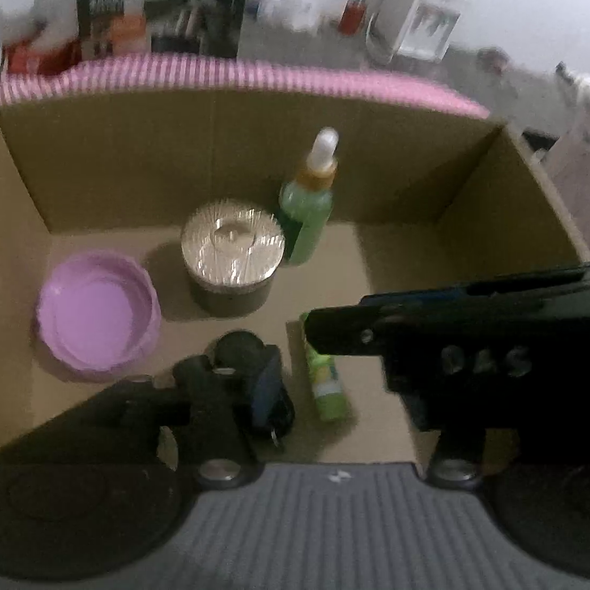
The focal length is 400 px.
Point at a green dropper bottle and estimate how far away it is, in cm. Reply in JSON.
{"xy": [306, 212], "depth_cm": 22.9}
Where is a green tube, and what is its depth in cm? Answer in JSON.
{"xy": [327, 385], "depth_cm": 21.2}
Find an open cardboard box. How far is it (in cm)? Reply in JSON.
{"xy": [238, 164], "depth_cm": 22.9}
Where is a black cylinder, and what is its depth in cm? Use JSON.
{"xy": [240, 351], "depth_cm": 20.9}
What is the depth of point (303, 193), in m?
0.22
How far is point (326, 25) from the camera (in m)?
1.49
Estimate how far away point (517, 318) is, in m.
0.07
